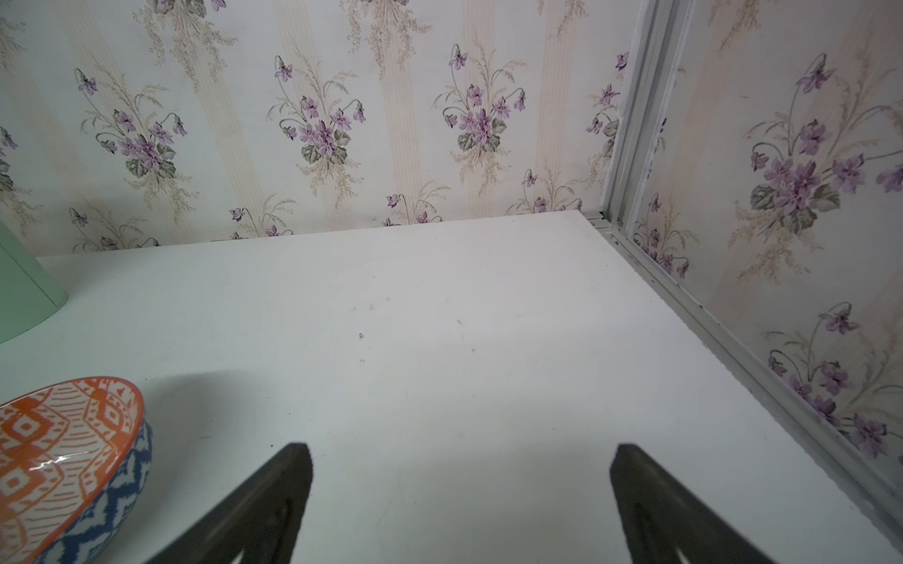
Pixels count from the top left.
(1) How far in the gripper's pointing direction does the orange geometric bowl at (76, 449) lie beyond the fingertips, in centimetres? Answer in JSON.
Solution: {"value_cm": 7}
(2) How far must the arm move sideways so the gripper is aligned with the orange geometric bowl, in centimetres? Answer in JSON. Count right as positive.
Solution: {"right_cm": -23}
